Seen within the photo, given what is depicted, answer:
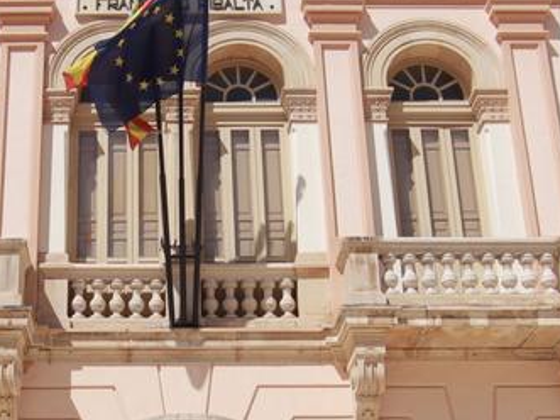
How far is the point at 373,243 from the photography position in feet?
35.8

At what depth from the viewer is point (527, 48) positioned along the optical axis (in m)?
13.2

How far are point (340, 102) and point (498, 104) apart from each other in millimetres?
1820

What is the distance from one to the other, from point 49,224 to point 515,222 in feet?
16.6

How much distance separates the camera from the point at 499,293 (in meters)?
10.9

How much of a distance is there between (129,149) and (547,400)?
5290 mm

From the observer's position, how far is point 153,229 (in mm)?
12057

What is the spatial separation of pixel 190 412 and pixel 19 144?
3639 mm

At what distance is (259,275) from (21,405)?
112 inches

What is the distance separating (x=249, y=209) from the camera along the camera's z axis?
12281 millimetres

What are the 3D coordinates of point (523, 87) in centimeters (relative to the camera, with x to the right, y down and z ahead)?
(272, -137, 1296)

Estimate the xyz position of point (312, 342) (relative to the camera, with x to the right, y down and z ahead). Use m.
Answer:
(0.30, 1.34, 10.93)

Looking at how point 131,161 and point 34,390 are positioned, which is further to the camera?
point 131,161

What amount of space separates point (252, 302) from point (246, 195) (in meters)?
1.60

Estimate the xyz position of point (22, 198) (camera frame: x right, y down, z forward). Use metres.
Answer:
(-2.81, -0.12, 11.55)

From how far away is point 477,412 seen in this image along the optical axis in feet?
35.9

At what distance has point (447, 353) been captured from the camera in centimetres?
1101

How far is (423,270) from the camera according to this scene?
11.1m

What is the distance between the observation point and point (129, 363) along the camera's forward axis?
35.2 ft
